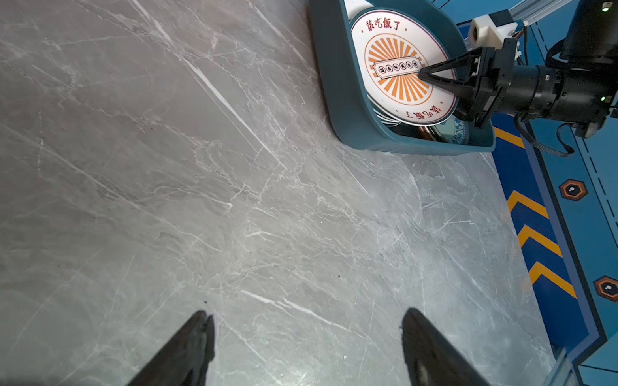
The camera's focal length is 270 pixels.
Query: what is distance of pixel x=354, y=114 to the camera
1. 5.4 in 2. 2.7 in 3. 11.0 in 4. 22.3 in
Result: 3
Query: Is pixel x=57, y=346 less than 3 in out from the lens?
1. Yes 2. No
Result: 2
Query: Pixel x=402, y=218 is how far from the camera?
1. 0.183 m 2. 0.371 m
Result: 2
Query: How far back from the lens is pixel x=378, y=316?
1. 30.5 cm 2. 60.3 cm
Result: 1
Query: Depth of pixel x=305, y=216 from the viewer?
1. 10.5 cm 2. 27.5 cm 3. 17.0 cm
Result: 2
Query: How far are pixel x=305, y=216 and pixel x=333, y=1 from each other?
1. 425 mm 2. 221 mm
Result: 2
